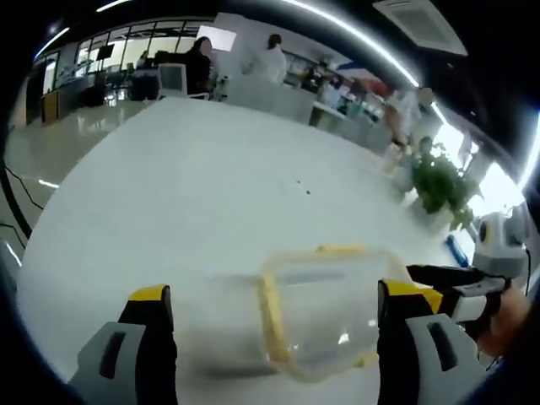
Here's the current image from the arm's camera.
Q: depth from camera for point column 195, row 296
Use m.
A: Somewhere near 0.152 m.
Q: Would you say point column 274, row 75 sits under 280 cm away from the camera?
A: Yes
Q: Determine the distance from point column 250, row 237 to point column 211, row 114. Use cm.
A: Approximately 53.8 cm.
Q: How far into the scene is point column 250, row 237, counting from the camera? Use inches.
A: I'd say 9.3 in.
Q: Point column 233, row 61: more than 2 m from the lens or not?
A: Yes
